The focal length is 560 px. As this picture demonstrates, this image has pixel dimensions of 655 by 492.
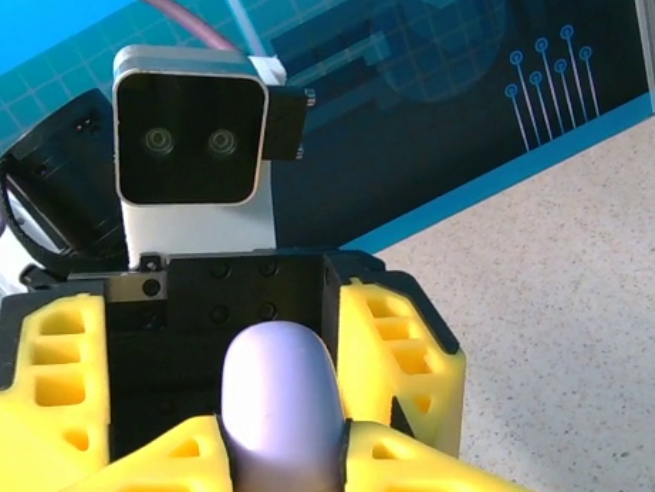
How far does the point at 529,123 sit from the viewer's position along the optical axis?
2.671 feet

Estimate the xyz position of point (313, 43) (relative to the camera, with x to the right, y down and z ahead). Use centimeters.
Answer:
(-1.9, -25.5, 70.0)

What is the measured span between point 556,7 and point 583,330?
46.2cm

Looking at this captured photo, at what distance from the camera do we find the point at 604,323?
0.509 m

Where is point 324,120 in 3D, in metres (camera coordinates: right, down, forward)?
(-0.005, -0.168, 0.745)

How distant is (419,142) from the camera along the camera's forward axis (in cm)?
78.9

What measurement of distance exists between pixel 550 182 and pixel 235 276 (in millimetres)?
640

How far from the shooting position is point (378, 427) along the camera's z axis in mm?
87

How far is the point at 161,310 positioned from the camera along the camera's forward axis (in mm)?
164

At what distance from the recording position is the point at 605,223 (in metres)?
0.618

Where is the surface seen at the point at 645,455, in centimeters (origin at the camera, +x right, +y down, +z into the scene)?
(22.0, 14.6, 40.1)

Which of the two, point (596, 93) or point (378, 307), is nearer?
point (378, 307)

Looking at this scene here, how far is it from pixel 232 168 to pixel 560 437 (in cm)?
37.9

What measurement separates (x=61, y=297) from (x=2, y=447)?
46 millimetres

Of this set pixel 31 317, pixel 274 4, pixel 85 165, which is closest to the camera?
pixel 31 317

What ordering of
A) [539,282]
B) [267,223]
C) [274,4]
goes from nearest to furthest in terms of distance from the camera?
1. [267,223]
2. [539,282]
3. [274,4]

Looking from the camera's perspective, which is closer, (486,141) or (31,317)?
(31,317)

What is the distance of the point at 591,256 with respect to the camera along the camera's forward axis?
23.05 inches

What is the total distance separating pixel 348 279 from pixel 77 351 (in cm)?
7.4

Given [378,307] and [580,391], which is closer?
[378,307]

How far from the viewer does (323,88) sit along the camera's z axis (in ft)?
2.384

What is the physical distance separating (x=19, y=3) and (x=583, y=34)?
2.346 ft

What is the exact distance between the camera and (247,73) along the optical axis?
15.0cm
